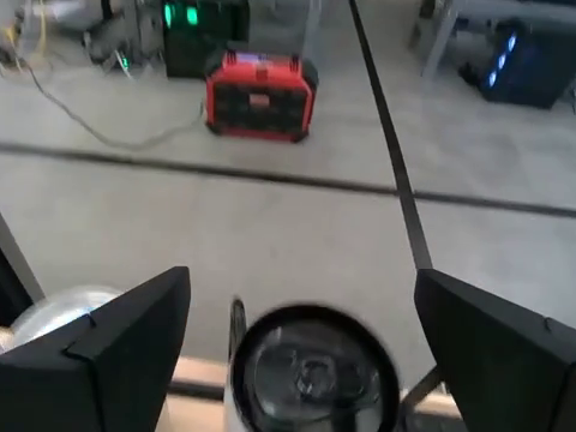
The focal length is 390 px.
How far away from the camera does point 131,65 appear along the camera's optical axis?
8.102 ft

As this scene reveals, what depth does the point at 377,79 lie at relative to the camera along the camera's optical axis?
2.67m

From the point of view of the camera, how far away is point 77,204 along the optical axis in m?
1.52

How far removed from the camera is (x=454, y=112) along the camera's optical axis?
7.967ft

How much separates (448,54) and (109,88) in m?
2.39

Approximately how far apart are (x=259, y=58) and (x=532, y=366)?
6.435 ft

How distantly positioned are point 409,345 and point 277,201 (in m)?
0.76

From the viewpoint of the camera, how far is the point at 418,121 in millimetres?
2290

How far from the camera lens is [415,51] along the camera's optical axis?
309.2cm

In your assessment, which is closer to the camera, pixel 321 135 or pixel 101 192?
pixel 101 192

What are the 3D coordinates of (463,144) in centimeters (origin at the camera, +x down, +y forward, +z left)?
(-38.9, 217.1, -95.3)

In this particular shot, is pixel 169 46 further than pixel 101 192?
Yes

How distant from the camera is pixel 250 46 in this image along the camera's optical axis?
7.278 feet

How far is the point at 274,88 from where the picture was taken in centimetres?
181.1

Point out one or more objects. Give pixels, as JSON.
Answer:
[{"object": "tall pale slim beverage can", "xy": [72, 315]}]

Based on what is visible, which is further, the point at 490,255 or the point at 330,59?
the point at 330,59

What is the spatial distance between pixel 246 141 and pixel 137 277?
92.6 cm

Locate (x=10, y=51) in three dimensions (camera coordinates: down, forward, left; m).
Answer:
(-1.061, 2.407, 1.788)
